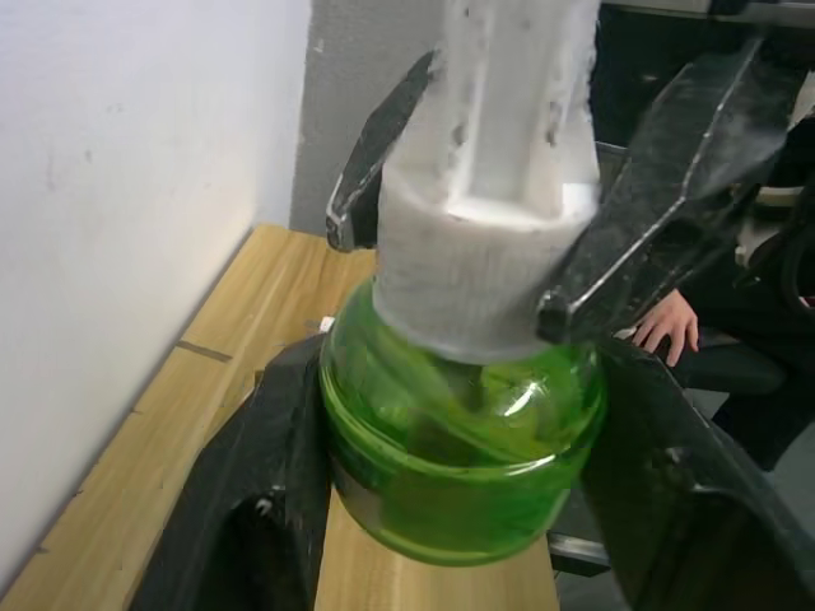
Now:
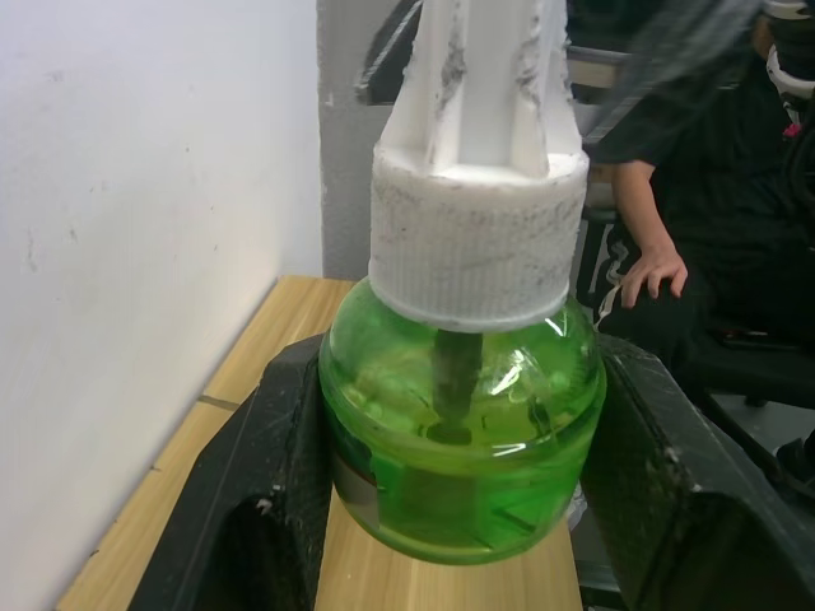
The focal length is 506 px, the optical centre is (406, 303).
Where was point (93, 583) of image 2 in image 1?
[78, 523]
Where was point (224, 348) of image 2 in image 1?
[200, 294]
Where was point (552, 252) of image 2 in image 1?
moved
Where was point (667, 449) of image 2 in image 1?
on the gripper
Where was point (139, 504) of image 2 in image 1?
[121, 448]
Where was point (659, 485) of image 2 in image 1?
on the gripper
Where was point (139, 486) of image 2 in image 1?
[120, 430]
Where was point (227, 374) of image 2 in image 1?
[206, 322]
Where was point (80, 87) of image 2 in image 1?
out of view
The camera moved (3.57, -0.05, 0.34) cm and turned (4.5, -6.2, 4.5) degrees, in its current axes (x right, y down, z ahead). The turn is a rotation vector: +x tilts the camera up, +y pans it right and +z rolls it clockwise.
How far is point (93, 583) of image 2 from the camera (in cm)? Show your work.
Match in image 1: (78, 523)
Lens distortion: small
Without the rotation = (78, 523) rotated by (-4.5, 6.2, -4.5) degrees = (159, 580)
Parallax in x = 159 - 93 = 66 px
Pixels from centre = 159 - 406 = -247 px
Depth = (focal length × move right - pixels from centre × move ahead) / parallax = (506 × 3.57 - (-247) × 0.34) / 66 = (1806.42 - (-83.98)) / 66 = 1890.4 / 66 = 28.6 cm
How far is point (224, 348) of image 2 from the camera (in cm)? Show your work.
Match in image 1: (200, 294)
Lens distortion: small
Without the rotation = (200, 294) rotated by (-4.5, 6.2, -4.5) degrees = (262, 347)
Parallax in x = 262 - 224 = 38 px
Pixels from centre = 262 - 406 = -144 px
Depth = (focal length × move right - pixels from centre × move ahead) / parallax = (506 × 3.57 - (-144) × 0.34) / 38 = (1806.42 - (-48.96)) / 38 = 1855.38 / 38 = 48.8 cm
